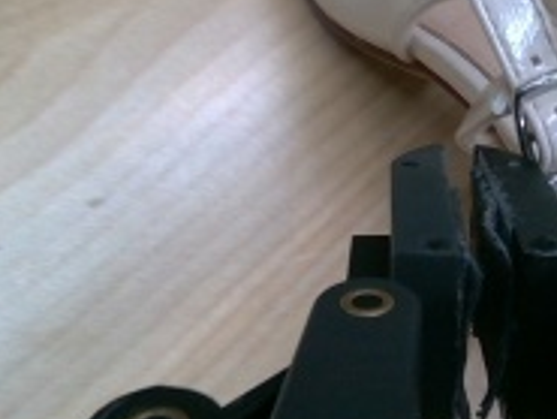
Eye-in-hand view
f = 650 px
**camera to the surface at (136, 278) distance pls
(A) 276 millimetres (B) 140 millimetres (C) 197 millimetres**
(B)

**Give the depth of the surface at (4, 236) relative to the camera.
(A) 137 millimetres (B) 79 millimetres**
(A)

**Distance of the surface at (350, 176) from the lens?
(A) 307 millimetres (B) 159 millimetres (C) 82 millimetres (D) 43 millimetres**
(B)

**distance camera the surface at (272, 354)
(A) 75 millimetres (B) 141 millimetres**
(B)

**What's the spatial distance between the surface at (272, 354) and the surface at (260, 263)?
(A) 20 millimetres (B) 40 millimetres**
(A)

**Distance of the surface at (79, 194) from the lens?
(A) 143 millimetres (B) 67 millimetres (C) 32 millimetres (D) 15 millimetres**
(A)

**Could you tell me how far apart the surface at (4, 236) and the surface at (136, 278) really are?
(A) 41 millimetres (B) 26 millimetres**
(B)

